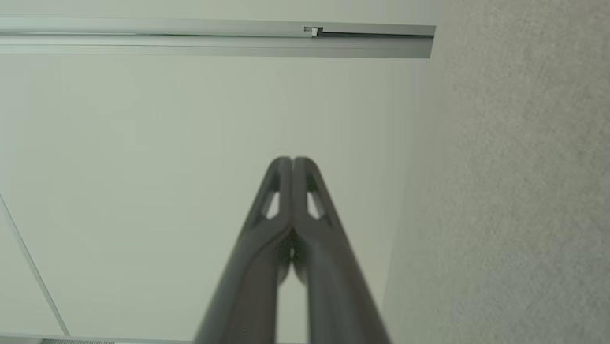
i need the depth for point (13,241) 1.039 meters.
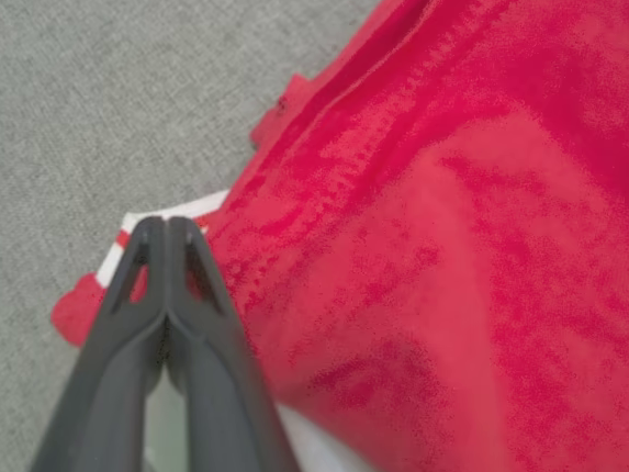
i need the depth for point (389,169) 0.113 meters.
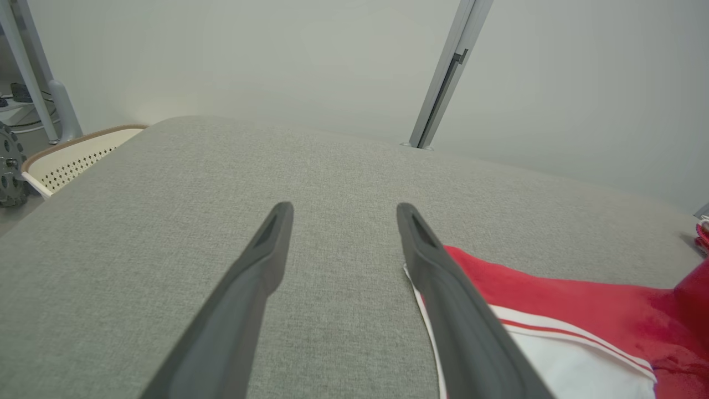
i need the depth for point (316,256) 0.242 meters.
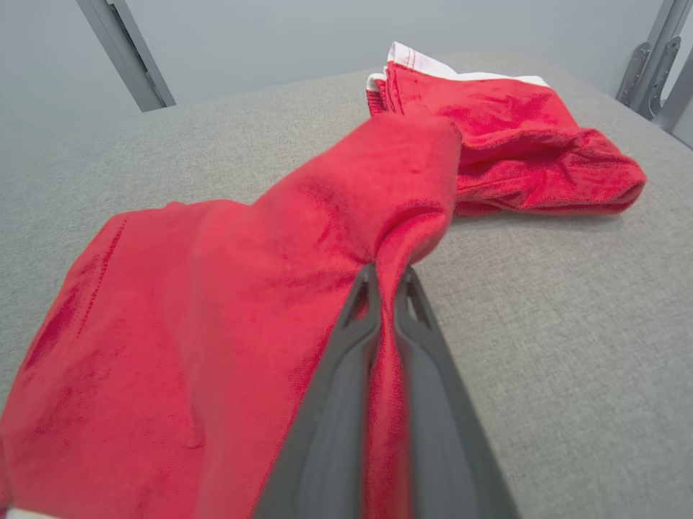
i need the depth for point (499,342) 0.164 meters.
